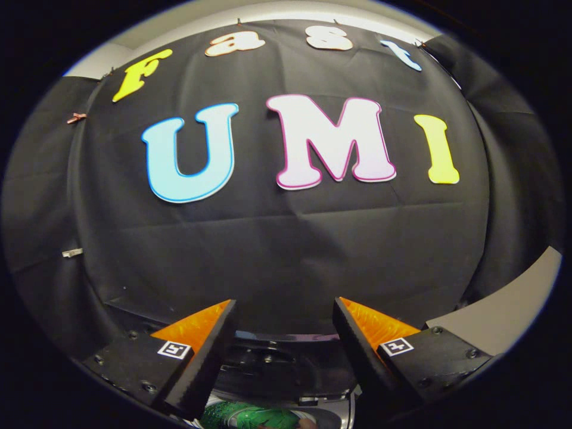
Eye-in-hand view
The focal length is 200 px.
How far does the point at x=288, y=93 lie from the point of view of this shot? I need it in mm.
488 mm

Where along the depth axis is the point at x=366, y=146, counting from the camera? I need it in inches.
20 in

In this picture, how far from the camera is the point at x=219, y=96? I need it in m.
0.49 m

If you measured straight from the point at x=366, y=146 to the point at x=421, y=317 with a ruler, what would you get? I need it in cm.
76 cm

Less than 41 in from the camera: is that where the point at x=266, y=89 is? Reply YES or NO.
YES

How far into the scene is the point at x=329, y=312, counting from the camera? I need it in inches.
21 in

